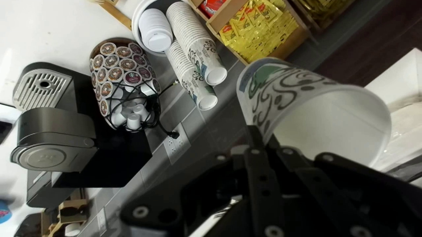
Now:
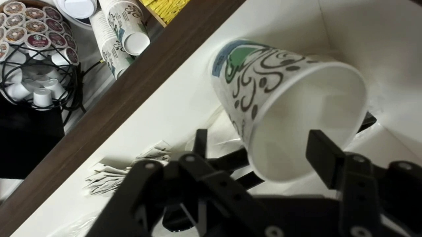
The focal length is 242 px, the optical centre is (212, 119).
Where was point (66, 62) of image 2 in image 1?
[153, 92]
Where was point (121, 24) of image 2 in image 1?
[203, 60]
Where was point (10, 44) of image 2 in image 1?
[112, 83]
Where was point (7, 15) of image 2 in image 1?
[104, 56]
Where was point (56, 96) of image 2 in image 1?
[143, 119]
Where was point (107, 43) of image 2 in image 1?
[186, 74]
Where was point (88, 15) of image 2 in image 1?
[166, 48]
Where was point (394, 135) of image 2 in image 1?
out of view
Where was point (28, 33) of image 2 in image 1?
[124, 71]
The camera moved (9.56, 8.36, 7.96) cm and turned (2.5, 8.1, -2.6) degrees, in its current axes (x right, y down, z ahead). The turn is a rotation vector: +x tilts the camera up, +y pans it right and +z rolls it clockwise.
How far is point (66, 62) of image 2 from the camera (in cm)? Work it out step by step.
In image 1: (153, 92)
Lens distortion: small
Without the rotation = (153, 92) rotated by (-2.5, -8.1, 2.6) degrees = (117, 98)
Shift in x = 117 - 66 = 51 px
Pixels from centre = 117 - 212 = -95 px
Depth = (focal length · move right - pixels from centre · move ahead) / shift = (242 · 9.56 - (-95) · 7.96) / 51 = (2313.52 - (-756.2)) / 51 = 3069.72 / 51 = 60.2 cm
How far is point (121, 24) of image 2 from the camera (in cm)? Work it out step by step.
In image 1: (203, 60)
Lens distortion: small
Without the rotation = (203, 60) rotated by (-2.5, -8.1, 2.6) degrees = (171, 69)
Shift in x = 171 - 121 = 50 px
Pixels from centre = 171 - 212 = -41 px
Depth = (focal length · move right - pixels from centre · move ahead) / shift = (242 · 9.56 - (-41) · 7.96) / 50 = (2313.52 - (-326.36)) / 50 = 2639.88 / 50 = 52.8 cm
